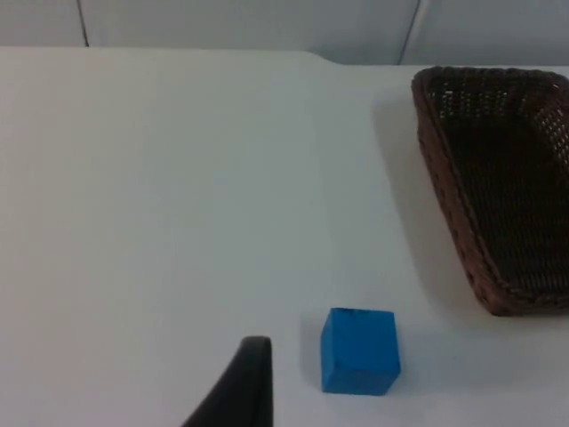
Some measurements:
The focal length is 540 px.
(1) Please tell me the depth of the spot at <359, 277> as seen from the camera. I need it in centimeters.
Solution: 49.7
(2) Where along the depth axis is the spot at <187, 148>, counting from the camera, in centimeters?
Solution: 57.2
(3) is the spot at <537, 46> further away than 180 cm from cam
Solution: no
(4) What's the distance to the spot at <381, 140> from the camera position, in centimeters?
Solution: 61.4
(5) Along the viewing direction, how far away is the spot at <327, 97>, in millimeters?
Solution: 649
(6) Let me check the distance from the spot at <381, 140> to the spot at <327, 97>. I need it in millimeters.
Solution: 88
